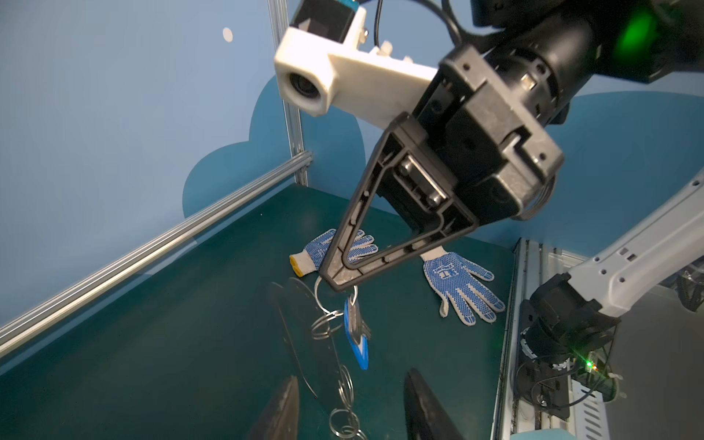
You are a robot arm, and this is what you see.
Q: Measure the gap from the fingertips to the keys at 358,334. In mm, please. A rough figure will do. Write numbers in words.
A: Thirty-eight millimetres
